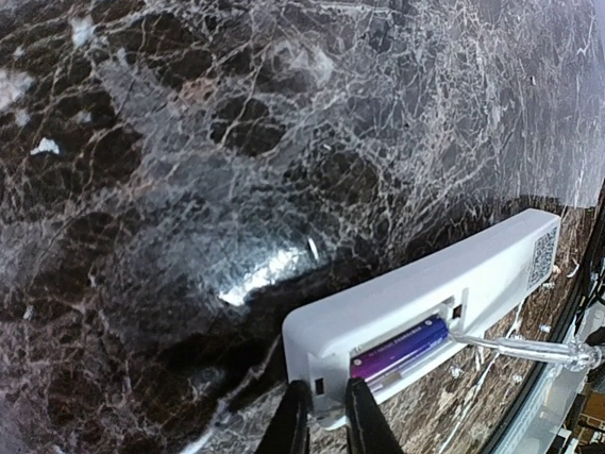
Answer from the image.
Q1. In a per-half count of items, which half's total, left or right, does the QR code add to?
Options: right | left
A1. right

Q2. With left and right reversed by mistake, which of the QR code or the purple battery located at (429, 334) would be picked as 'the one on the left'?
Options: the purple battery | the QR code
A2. the QR code

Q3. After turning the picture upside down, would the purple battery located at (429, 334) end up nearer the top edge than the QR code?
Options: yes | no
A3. yes

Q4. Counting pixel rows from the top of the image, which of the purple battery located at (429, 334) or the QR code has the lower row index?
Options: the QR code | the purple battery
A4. the QR code

